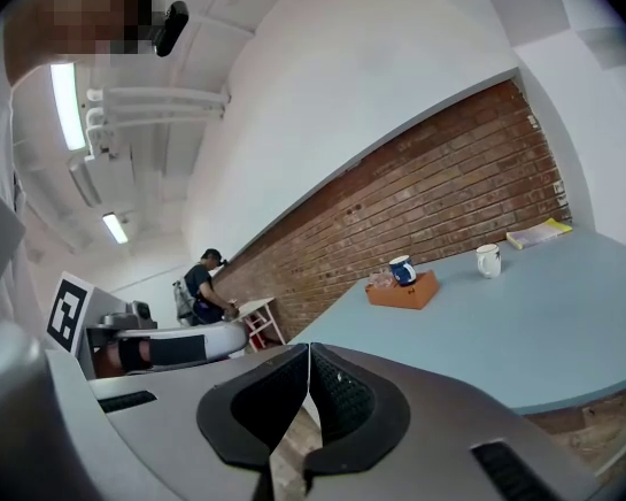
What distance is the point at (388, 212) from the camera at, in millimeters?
920
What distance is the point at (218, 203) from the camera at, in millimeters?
1992
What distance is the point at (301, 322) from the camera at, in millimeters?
1743
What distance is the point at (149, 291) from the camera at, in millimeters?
3146
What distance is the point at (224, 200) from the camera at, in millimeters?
1861
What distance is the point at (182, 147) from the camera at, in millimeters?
1912
